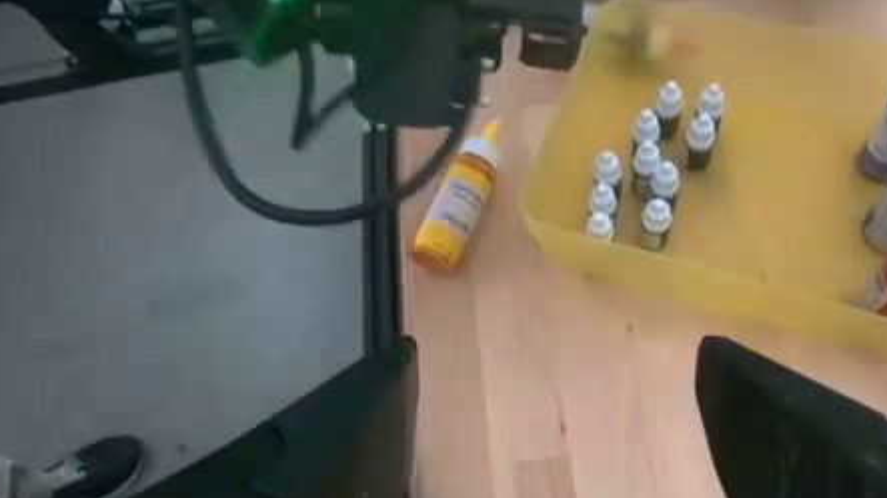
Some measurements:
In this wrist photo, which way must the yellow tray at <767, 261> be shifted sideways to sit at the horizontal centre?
Left
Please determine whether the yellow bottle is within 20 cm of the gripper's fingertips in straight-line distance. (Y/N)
N
